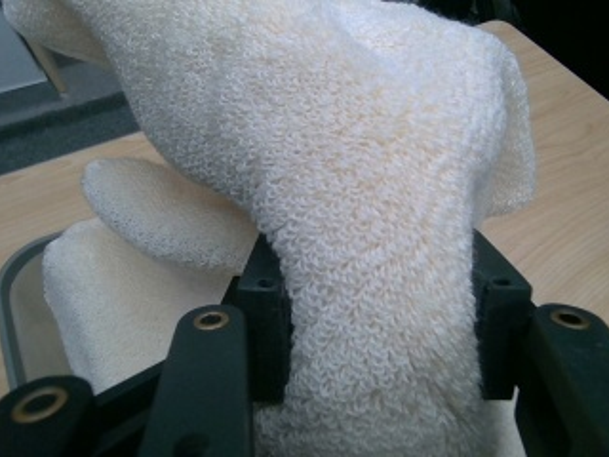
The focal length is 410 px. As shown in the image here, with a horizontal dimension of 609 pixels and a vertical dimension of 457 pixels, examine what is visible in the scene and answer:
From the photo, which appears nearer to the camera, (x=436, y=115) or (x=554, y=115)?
(x=436, y=115)

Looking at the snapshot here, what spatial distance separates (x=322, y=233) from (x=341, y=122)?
0.024 m

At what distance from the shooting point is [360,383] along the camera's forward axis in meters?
0.076

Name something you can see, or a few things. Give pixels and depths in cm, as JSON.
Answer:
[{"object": "white towel", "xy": [339, 172], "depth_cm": 8.4}]

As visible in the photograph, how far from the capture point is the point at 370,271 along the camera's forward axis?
79 millimetres

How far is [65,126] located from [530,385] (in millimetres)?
1514

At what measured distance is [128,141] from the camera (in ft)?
1.635

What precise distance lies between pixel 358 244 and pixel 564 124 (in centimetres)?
57.2

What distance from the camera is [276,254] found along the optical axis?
0.283ft

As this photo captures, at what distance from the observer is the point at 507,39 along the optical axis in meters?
0.621

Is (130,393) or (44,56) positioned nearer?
(130,393)

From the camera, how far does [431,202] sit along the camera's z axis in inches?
3.20

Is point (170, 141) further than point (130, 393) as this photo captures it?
Yes

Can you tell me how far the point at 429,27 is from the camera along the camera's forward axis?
110mm

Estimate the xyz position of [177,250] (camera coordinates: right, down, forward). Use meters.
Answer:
(-0.039, 0.007, 0.130)

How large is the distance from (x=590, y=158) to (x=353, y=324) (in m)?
0.552

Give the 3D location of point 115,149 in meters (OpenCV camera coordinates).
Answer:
(-0.220, -0.092, 0.491)

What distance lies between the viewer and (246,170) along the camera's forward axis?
0.090 meters
